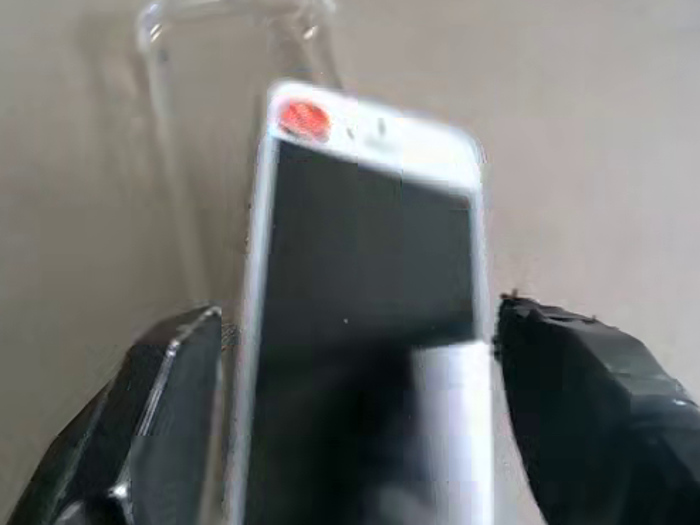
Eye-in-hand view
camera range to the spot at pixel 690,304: 163 millimeters
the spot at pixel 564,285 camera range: 158 millimeters
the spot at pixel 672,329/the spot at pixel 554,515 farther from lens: the spot at pixel 672,329
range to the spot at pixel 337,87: 170 millimeters
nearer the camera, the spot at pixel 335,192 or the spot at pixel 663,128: the spot at pixel 335,192
